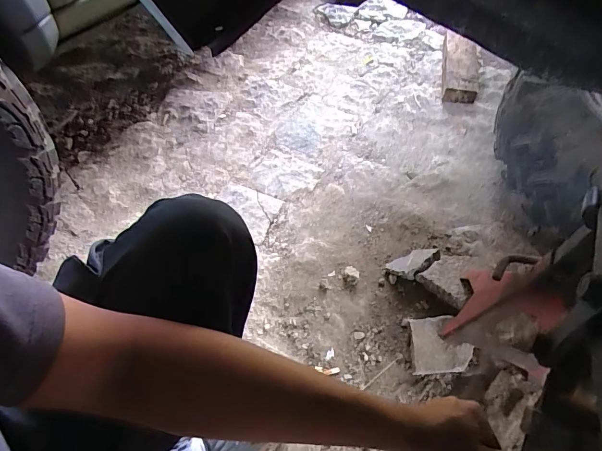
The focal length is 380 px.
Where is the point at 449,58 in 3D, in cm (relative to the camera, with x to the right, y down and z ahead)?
(46.4, -52.1, 118.9)

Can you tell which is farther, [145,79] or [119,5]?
[145,79]

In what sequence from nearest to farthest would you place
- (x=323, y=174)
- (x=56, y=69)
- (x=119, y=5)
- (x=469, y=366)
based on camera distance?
(x=469, y=366) → (x=119, y=5) → (x=323, y=174) → (x=56, y=69)

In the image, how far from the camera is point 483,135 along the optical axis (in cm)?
107.0

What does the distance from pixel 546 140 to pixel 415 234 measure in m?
0.320

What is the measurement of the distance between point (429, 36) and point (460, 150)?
0.563 m

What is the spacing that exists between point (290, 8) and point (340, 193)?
923 millimetres

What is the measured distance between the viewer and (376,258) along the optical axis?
2.823ft

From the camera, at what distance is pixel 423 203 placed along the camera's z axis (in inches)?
37.09

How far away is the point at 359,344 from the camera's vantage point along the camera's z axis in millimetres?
741

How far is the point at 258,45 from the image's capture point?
4.624 feet

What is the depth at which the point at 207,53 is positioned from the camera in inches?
51.91

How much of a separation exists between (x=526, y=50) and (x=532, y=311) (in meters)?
0.367

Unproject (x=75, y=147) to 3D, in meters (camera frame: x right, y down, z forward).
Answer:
(-0.655, -0.228, 1.109)

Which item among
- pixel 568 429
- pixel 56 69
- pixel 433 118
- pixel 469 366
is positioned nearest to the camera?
pixel 568 429

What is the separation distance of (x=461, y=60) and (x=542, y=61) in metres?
0.756

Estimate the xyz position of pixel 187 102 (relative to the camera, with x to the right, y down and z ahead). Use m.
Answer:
(-0.348, -0.377, 1.173)

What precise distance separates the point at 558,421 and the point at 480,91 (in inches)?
41.06

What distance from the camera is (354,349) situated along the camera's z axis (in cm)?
73.5

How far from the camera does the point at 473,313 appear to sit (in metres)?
0.655

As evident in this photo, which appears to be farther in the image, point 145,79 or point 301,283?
point 145,79

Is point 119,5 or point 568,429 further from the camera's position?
point 119,5

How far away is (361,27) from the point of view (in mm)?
1412
